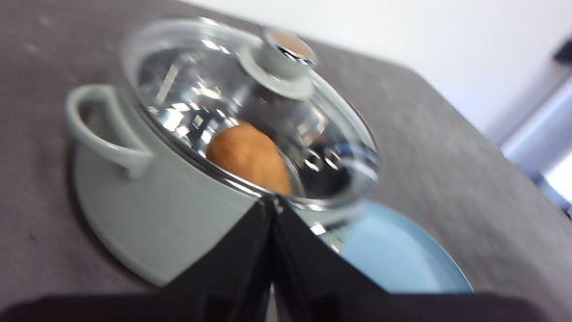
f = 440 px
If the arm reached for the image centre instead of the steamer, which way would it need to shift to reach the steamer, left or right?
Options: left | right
left
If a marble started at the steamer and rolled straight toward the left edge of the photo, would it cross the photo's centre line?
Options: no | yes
no
